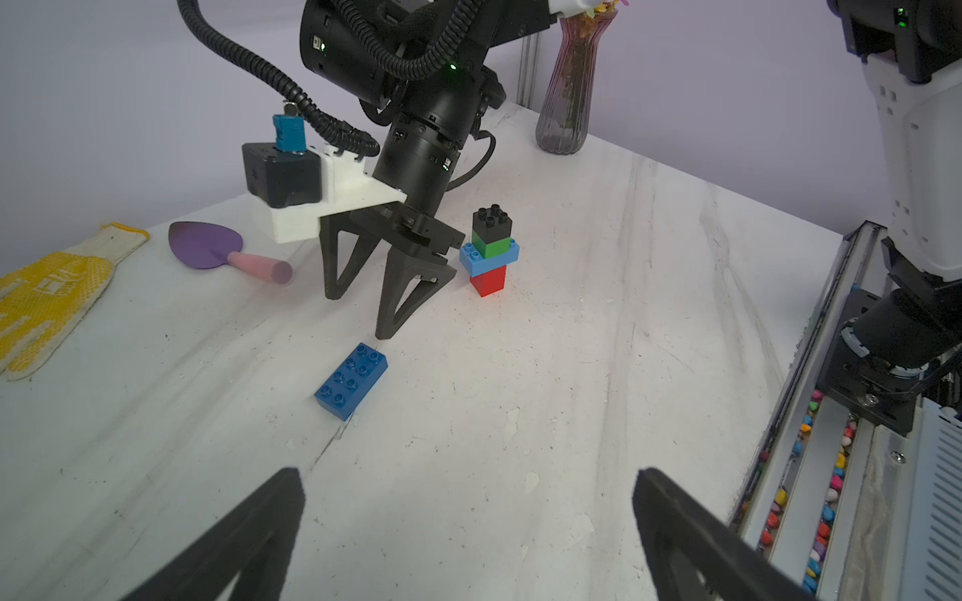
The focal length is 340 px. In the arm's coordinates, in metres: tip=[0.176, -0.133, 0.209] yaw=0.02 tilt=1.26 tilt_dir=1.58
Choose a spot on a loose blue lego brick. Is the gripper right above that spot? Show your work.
Loose blue lego brick: pixel (351, 381)
Going straight down, the gripper lands at: (469, 589)
Gap right in the image: about -0.111 m
Gap up in the image: about 0.139 m
Image right, in the arm's axes = (cos(yaw), sin(yaw)) = (cos(0.02), sin(0.02)) = (1.000, 0.020)
Image up, in the arm's axes = (-sin(yaw), cos(yaw)) = (-0.020, 1.000)
Move = gap right * image right + gap up * image up = -0.111 * (1.000, 0.020) + 0.139 * (-0.020, 1.000) = (-0.114, 0.137) m
Target = tip + move = (0.176, -0.133) + (-0.114, 0.137) = (0.062, 0.004) m
Distance to move = sqrt((-0.114)^2 + 0.137^2) = 0.178 m
Lined up (within 0.02 m)? 0.178 >= 0.02, so no
